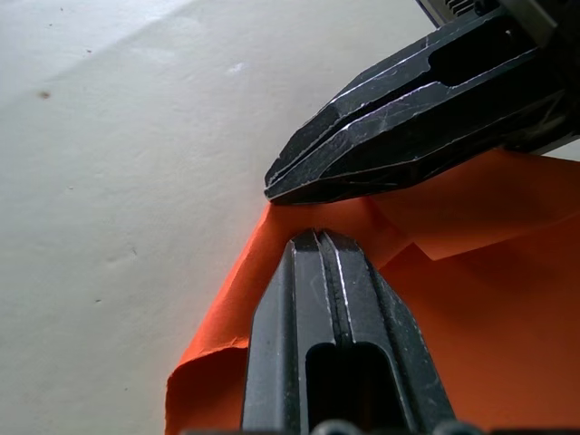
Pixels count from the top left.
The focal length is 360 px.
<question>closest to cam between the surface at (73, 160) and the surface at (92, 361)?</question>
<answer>surface at (92, 361)</answer>
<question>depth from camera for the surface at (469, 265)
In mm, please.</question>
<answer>103</answer>
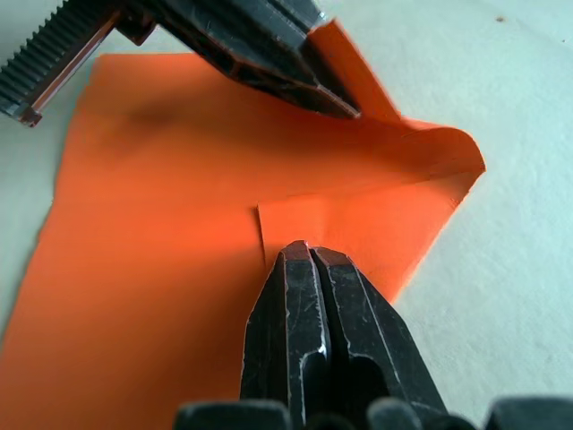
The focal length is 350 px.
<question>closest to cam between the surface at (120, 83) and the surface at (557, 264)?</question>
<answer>surface at (557, 264)</answer>
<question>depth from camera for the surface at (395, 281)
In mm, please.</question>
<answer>103</answer>
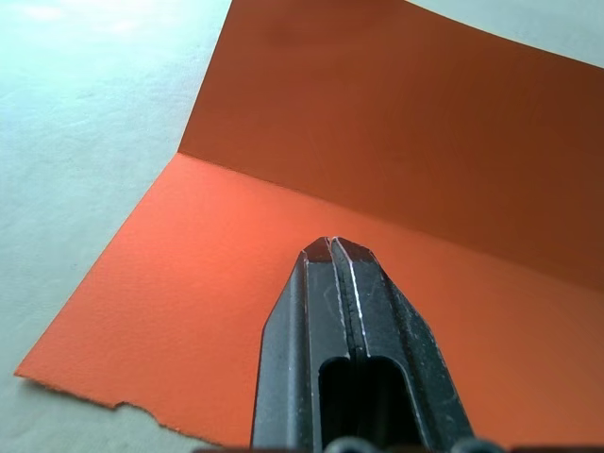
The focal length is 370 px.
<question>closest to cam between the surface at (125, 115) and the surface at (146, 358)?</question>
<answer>surface at (146, 358)</answer>
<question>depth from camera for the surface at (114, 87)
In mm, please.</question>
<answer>138</answer>
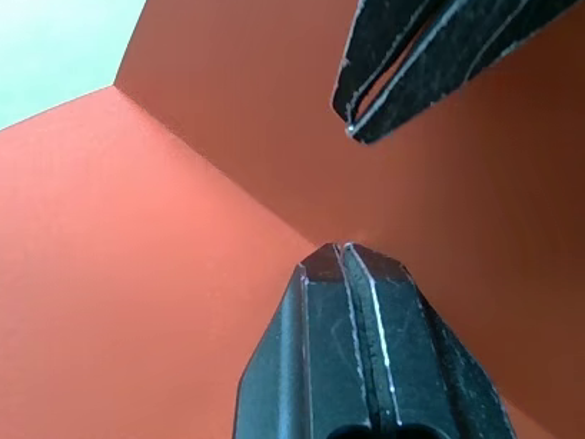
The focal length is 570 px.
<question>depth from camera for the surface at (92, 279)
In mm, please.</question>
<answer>98</answer>
